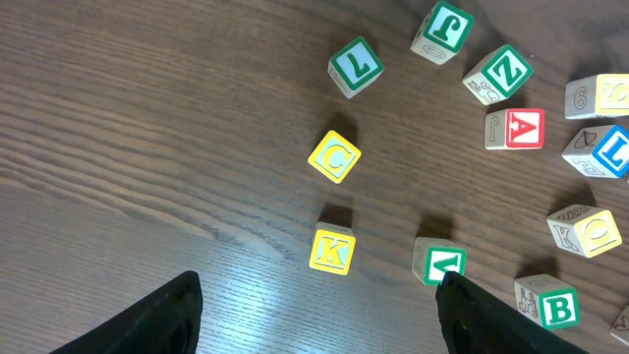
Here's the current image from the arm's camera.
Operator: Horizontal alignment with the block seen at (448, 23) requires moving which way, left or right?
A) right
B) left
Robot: A)
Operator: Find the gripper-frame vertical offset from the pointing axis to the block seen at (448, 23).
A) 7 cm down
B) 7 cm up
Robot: B)
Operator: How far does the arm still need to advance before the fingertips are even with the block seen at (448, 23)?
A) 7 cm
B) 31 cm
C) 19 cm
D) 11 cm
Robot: C)
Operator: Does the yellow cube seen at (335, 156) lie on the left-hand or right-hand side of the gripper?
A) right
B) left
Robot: A)
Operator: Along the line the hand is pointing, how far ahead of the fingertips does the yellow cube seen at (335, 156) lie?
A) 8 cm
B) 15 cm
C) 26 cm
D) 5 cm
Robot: B)
